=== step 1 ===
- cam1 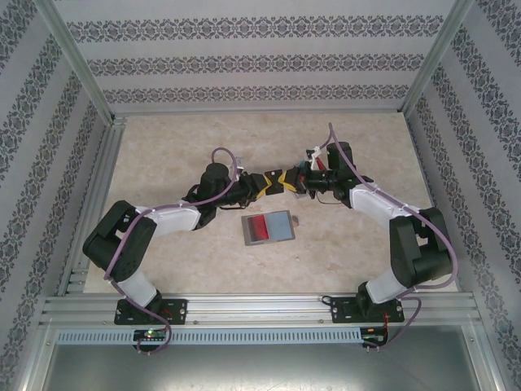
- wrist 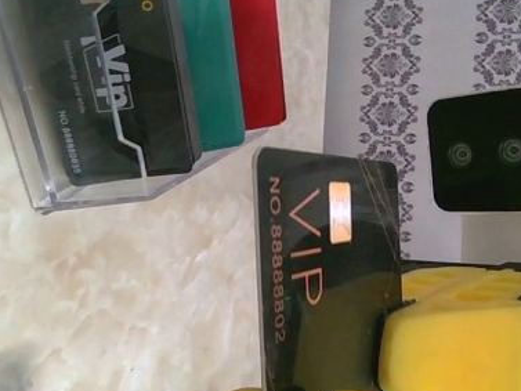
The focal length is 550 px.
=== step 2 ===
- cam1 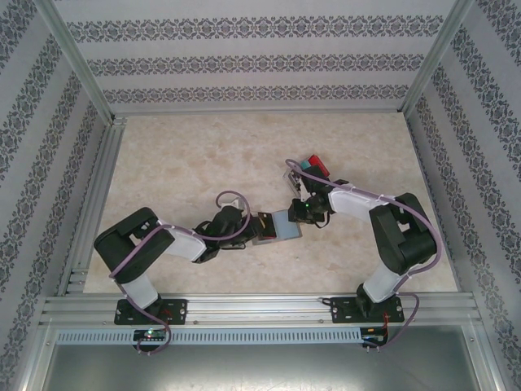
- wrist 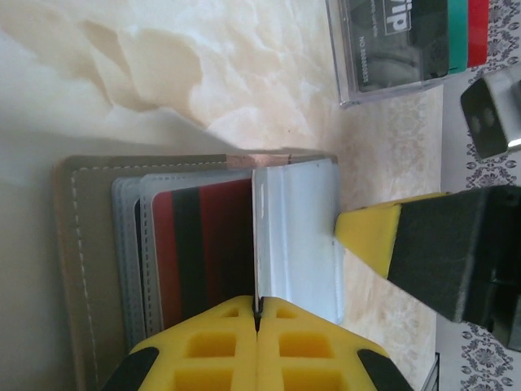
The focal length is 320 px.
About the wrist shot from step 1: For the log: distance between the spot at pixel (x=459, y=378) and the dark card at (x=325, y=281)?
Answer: About 0.042 metres
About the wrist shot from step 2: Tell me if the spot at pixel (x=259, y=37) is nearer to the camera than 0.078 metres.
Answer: No
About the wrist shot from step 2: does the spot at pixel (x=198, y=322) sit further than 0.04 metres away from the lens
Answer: Yes
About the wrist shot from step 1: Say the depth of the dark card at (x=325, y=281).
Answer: About 0.093 metres
